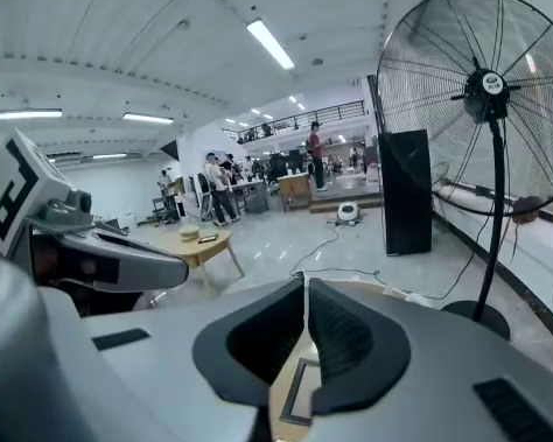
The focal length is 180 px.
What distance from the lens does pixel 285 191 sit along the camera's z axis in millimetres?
3832

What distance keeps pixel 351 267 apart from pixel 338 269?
114 millimetres

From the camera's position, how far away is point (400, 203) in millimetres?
1199

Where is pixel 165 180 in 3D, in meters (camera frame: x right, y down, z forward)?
(-3.823, -1.268, 5.570)

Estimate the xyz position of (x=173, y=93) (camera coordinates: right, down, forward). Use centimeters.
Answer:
(-211.9, -234.9, 274.1)

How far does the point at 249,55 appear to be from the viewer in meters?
2.165

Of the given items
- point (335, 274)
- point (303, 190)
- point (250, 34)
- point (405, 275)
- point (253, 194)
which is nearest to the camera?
point (405, 275)

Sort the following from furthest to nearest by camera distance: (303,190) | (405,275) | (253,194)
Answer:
(253,194) > (303,190) > (405,275)

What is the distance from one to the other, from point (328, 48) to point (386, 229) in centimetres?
308.1

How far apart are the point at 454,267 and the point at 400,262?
1.449 feet

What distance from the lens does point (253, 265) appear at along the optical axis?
76.76 inches

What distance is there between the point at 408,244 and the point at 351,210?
1.207 m

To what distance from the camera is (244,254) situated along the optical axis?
7.453 ft

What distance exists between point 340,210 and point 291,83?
304.2cm

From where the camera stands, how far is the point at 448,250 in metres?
1.140

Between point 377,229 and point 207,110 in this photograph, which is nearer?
point 377,229

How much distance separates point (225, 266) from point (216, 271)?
11.9 cm

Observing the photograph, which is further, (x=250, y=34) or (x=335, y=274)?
(x=250, y=34)

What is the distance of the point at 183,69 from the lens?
7.247 feet

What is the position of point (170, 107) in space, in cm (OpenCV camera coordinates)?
(-262.7, -255.5, 347.6)

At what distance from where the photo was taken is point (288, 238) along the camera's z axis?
8.062ft

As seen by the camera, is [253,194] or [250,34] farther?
[253,194]

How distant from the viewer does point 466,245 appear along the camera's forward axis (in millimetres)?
1080
